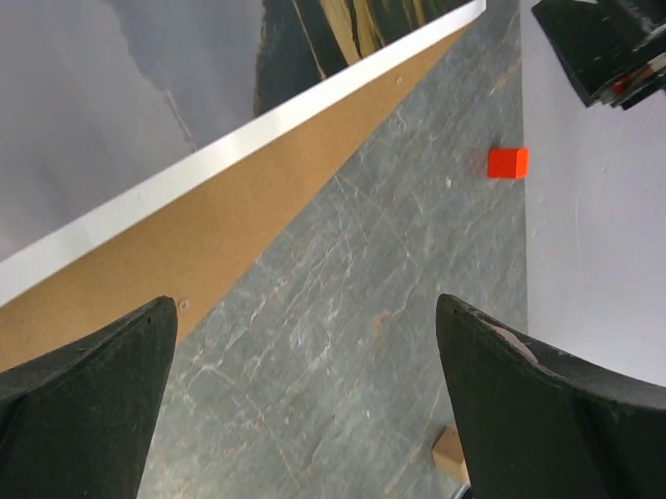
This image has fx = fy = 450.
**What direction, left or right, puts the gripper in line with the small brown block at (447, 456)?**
right

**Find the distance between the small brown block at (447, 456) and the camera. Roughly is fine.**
~399 millimetres

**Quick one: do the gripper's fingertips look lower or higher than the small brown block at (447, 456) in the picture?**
higher

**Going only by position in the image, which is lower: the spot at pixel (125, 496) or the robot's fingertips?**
the spot at pixel (125, 496)

